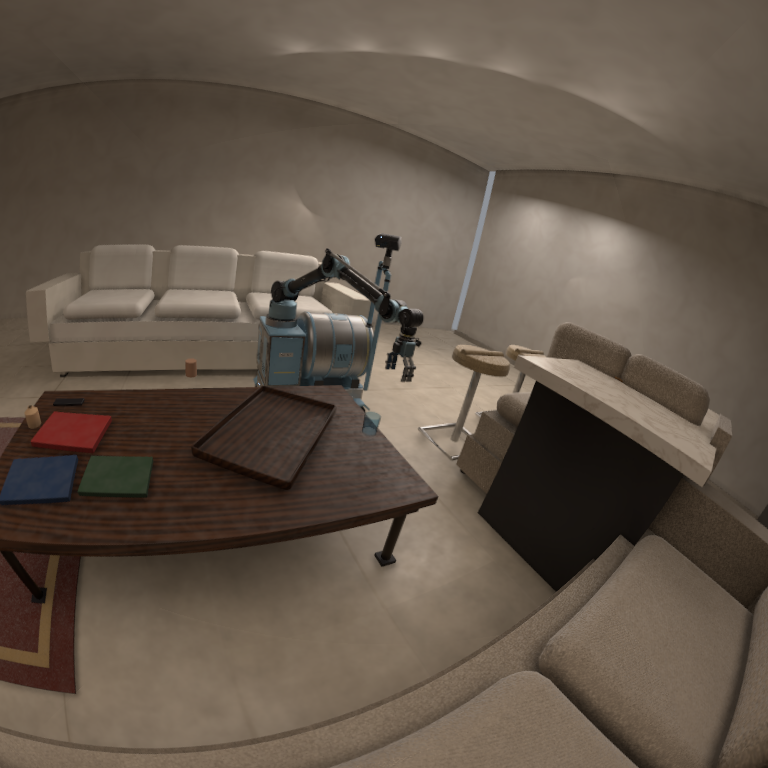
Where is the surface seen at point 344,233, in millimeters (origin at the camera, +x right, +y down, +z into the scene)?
(-573, -2185, 4454)

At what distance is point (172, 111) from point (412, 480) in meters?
4.834

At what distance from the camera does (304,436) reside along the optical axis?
1.258 meters

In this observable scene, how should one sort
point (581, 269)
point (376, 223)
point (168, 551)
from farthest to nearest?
1. point (376, 223)
2. point (581, 269)
3. point (168, 551)

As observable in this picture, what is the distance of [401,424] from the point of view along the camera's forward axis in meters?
2.417

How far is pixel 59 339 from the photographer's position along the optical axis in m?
1.648

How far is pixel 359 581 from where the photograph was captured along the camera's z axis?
3.749 ft

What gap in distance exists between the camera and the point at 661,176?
95.68 inches

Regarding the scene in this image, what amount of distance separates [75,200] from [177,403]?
397.1 cm

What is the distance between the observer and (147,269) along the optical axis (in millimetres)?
2396

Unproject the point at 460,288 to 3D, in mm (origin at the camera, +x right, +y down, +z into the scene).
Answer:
(1427, -1781, 5900)

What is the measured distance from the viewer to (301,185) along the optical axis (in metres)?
3.842

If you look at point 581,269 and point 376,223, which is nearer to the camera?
point 581,269

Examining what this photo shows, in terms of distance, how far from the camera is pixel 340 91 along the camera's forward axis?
9.705 feet

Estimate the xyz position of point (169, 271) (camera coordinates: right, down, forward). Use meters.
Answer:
(-2.012, -1.055, 2.536)

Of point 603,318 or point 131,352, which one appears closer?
point 131,352

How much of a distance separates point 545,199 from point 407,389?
3.798 metres

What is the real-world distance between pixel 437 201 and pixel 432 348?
8.329 feet

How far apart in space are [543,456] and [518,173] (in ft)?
17.031

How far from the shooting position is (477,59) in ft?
5.975

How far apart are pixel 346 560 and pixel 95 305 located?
2475 mm

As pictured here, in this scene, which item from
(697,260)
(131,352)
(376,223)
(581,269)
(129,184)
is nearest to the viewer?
(131,352)

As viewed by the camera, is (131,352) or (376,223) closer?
(131,352)
